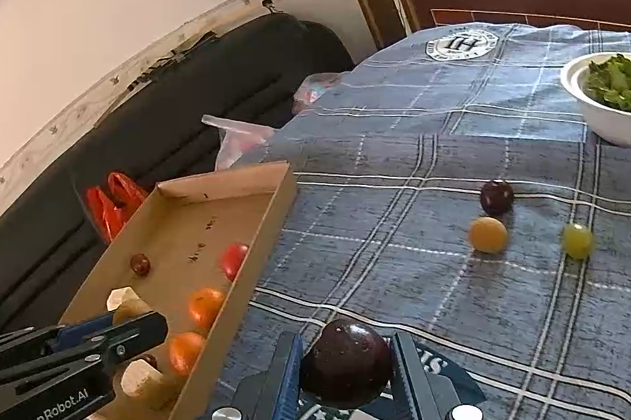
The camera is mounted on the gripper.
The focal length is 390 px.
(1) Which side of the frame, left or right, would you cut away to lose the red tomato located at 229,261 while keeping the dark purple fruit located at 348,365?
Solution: Left
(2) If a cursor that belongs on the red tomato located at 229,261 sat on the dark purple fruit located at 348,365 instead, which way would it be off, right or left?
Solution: Right
